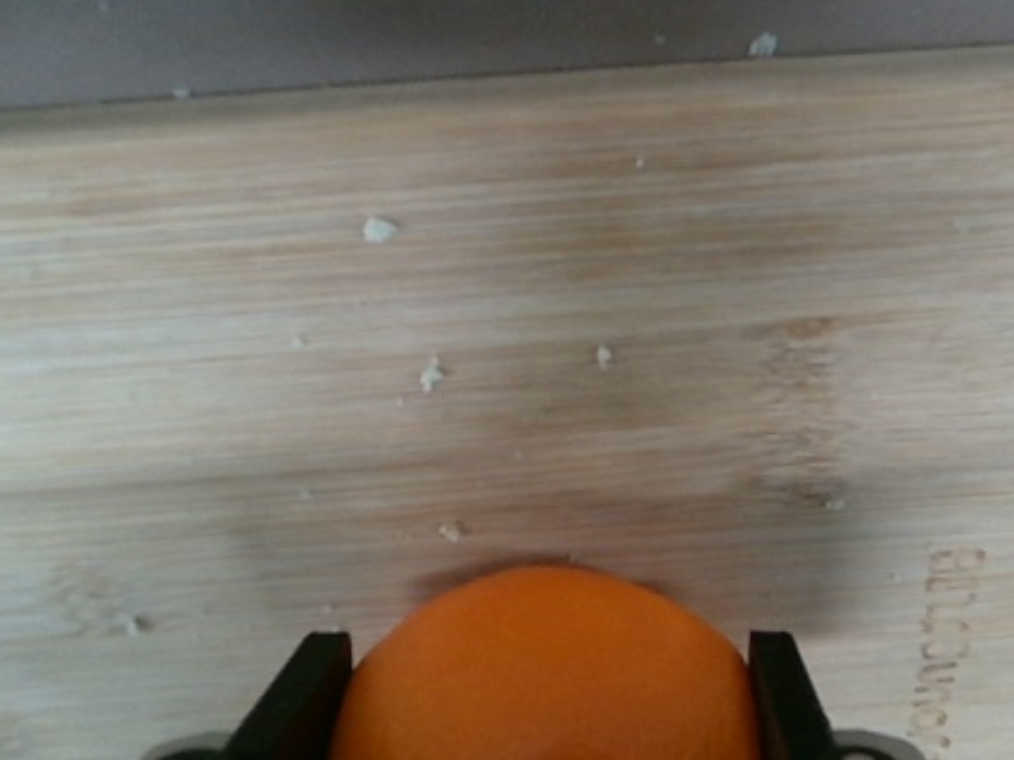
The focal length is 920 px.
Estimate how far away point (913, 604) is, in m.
0.168
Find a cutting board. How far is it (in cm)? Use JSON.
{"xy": [784, 333], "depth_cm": 13.7}
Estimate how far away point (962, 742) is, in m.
0.189
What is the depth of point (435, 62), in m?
0.129
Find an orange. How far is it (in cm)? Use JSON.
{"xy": [554, 725], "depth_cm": 12.3}
